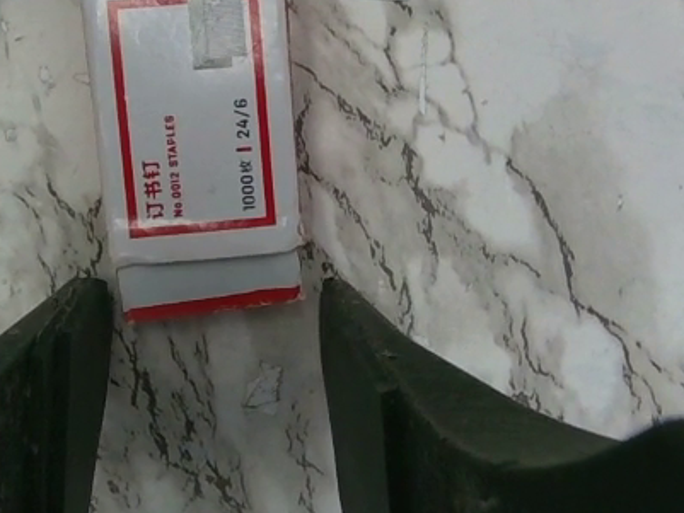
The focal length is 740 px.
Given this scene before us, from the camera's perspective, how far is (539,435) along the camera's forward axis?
0.250ft

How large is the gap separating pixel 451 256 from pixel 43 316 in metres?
0.085

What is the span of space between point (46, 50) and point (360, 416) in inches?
3.68

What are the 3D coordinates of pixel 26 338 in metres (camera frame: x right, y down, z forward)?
(-0.046, 0.012, 0.103)

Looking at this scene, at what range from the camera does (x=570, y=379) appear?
0.172m

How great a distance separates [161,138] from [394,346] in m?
0.057

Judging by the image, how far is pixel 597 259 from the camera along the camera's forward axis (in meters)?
0.167

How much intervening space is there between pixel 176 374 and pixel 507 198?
79mm

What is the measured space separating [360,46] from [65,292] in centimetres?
7.5

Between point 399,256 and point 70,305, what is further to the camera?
point 399,256

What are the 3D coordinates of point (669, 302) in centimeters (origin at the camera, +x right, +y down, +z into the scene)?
(7.0, 0.9, 17.3)

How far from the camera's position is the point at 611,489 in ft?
0.139

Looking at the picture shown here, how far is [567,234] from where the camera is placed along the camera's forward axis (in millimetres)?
165

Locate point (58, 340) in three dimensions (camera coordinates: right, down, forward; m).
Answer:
(-0.041, 0.012, 0.104)

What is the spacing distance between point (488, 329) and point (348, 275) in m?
0.033

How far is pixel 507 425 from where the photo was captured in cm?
8.0

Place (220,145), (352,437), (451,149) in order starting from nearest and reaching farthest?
(352,437) → (220,145) → (451,149)

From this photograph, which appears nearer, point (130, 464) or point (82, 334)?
point (82, 334)

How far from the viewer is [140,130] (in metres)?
0.129

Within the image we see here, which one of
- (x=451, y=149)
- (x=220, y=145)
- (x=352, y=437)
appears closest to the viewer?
(x=352, y=437)

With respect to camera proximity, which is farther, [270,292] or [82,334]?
[270,292]

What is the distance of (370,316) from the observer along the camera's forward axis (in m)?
0.121

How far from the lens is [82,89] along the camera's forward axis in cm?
14.0
